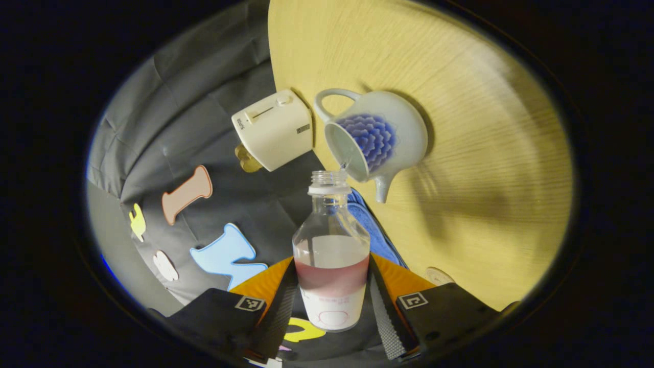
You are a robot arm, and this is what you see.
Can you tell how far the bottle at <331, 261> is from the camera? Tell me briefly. Estimated at 9.9 cm.
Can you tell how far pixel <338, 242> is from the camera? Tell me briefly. Estimated at 10.2 cm.
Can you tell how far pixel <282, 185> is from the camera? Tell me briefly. Estimated at 54.0 cm.
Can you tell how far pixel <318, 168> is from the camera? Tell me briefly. Estimated at 56.6 cm.
